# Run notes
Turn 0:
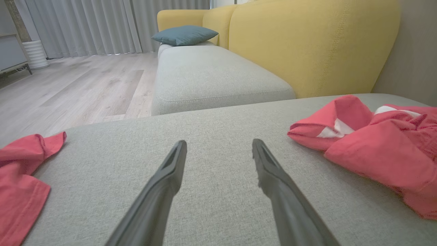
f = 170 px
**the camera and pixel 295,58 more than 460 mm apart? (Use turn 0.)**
yes

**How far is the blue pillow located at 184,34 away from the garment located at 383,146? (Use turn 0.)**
Roughly 1653 mm.

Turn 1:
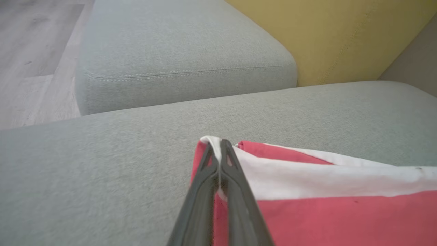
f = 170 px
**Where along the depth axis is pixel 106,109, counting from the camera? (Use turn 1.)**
Depth: 317 mm.

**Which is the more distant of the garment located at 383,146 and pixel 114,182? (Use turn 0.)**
Pixel 114,182, I'd say.

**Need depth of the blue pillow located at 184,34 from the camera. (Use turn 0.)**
Its depth is about 1487 mm.

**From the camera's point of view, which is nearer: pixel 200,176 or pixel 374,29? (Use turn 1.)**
Going with pixel 200,176.

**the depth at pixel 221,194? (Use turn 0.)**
Estimated at 207 mm.

